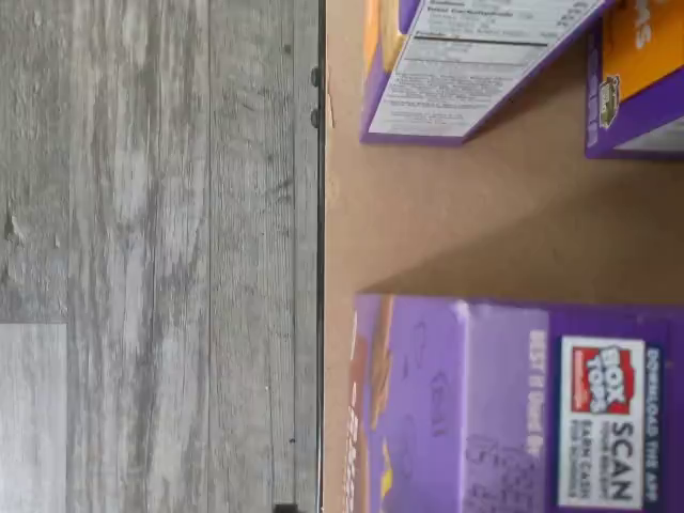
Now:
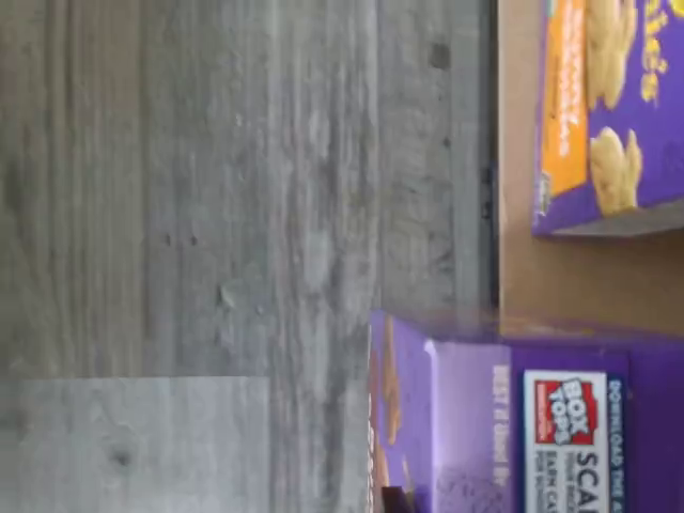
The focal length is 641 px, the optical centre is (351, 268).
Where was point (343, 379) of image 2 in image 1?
[160, 327]
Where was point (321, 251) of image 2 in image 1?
[135, 174]
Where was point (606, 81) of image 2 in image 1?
out of view
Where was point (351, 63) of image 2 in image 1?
out of view
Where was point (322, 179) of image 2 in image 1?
[137, 88]
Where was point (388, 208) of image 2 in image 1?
[217, 126]
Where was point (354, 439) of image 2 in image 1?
[171, 397]
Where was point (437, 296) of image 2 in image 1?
[275, 230]
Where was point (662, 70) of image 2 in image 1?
out of view
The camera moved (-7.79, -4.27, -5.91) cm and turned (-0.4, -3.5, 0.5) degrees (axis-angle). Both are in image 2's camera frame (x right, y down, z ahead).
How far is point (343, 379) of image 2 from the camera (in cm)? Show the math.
In image 1: (160, 327)
Lens distortion: small
Corrected for the turn = (160, 327) rotated by (0.4, 3.5, -0.5) degrees = (203, 323)
Shift in x = 203 - 343 = -140 px
Pixels from centre = 203 - 351 = -148 px
Depth = (focal length * move right - pixels from centre * move ahead) / shift = (641 * (-7.79) - (-148) * (-5.91)) / (-140) = (-4993.39 - 874.68) / (-140) = -5868.07 / (-140) = 41.9 cm
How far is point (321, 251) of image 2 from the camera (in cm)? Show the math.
In image 1: (135, 174)
Lens distortion: small
Corrected for the turn = (135, 174) rotated by (0.4, 3.5, -0.5) degrees = (177, 173)
Shift in x = 177 - 321 = -144 px
Pixels from centre = 177 - 351 = -174 px
Depth = (focal length * move right - pixels from centre * move ahead) / shift = (641 * (-7.79) - (-174) * (-5.91)) / (-144) = (-4993.39 - 1028.34) / (-144) = -6021.73 / (-144) = 41.8 cm
